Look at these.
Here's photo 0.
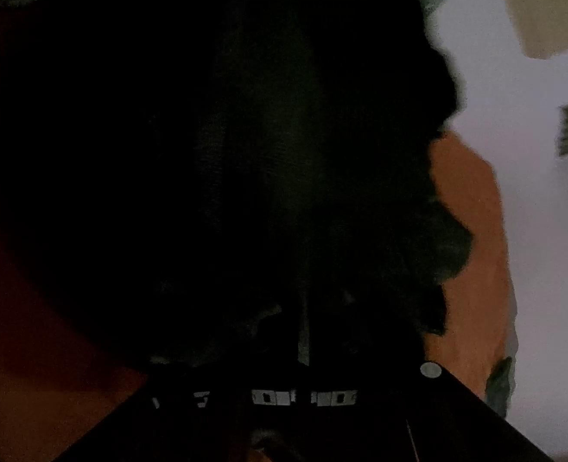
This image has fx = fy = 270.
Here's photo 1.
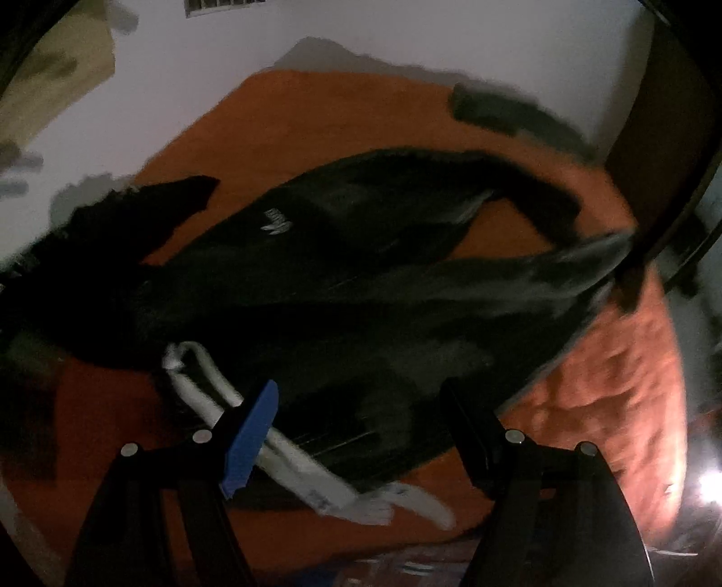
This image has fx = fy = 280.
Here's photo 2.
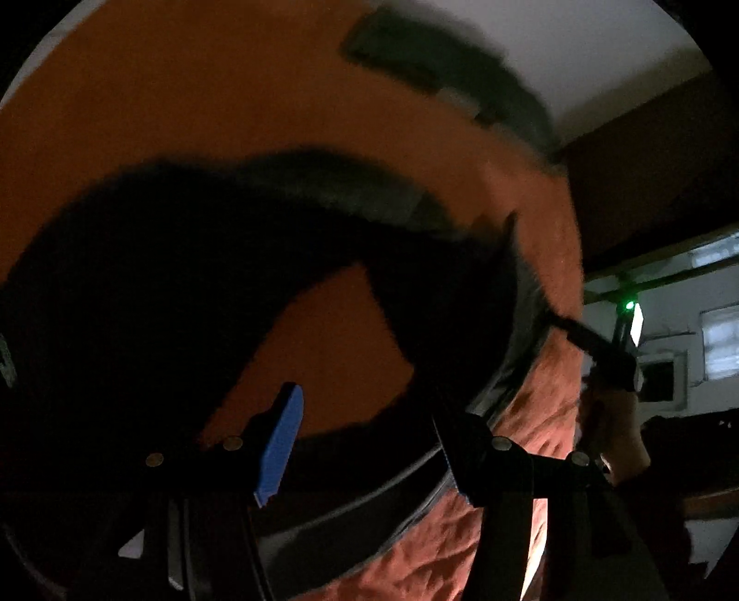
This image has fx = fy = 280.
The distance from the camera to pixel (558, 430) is 0.40 m.
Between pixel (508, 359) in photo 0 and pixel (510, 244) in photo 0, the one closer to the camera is pixel (508, 359) in photo 0.
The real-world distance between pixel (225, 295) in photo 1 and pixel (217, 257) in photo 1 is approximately 0.06 m.
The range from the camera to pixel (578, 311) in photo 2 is 0.43 m.
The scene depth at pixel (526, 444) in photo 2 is 0.37 m.
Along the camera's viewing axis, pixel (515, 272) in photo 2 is 0.36 m out.
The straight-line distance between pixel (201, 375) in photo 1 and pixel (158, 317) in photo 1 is 0.10 m.
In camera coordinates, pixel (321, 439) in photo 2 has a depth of 0.25 m.
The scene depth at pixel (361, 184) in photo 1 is 0.41 m.
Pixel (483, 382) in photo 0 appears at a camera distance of 0.57 m.
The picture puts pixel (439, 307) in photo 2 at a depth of 0.31 m.
